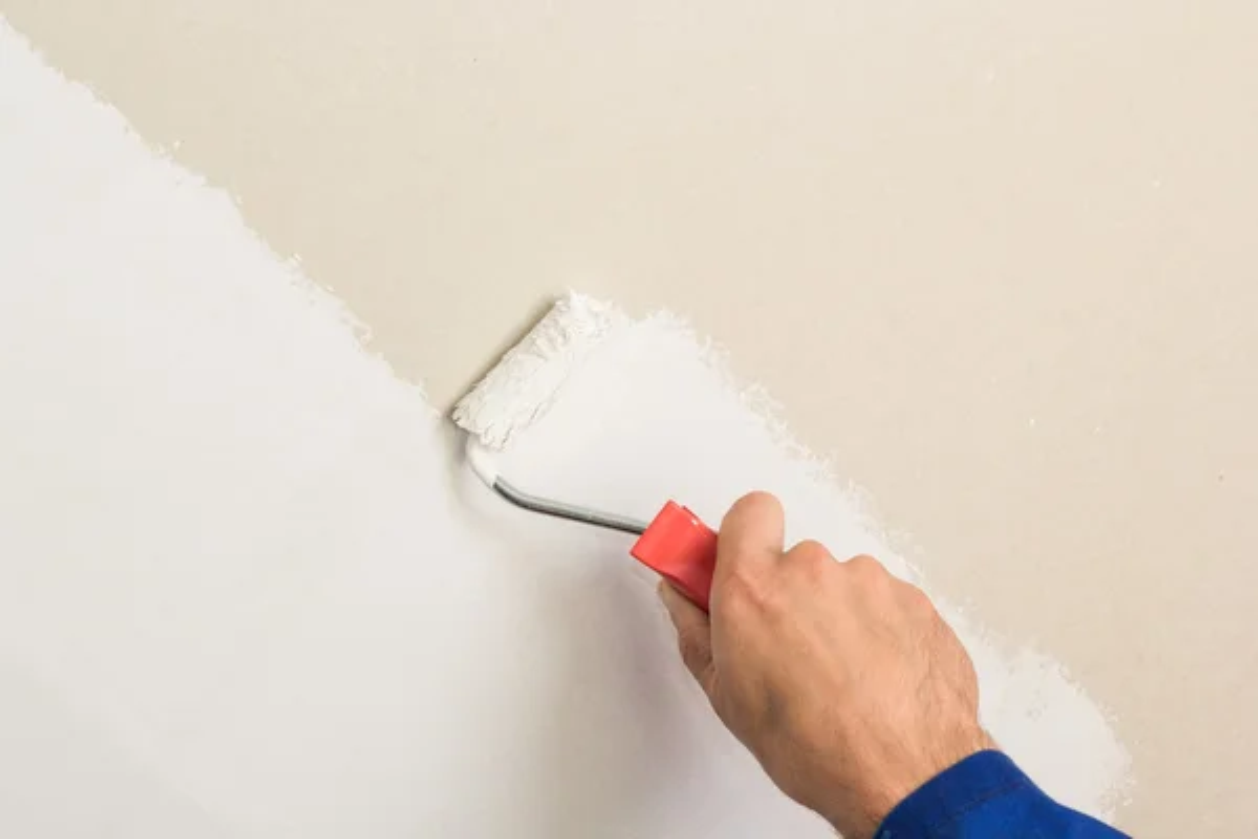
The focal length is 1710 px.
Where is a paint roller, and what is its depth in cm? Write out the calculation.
Position in the image: (533, 399)
Edges: (508, 353), (705, 609)
Apparent span = sqrt((705 - 508)^2 + (609 - 353)^2) = 323 px
Physical span: about 14.2 cm
Distance = focal length * physical span / apparent span = 1710 * 14.2 / 323 = 75.2 cm
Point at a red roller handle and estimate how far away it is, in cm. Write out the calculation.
Position in the image: (680, 552)
Edges: (659, 512), (707, 609)
Apparent span = sqrt((707 - 659)^2 + (609 - 512)^2) = 108 px
Physical span: about 4.7 cm
Distance = focal length * physical span / apparent span = 1710 * 4.7 / 108 = 74.4 cm
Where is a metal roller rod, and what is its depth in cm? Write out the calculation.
Position in the image: (567, 510)
Edges: (493, 487), (644, 531)
Apparent span = sqrt((644 - 493)^2 + (531 - 487)^2) = 157 px
Physical span: about 7.0 cm
Distance = focal length * physical span / apparent span = 1710 * 7.0 / 157 = 76.2 cm
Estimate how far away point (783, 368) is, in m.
0.81
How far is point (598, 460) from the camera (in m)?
0.78
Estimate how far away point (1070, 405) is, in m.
0.85
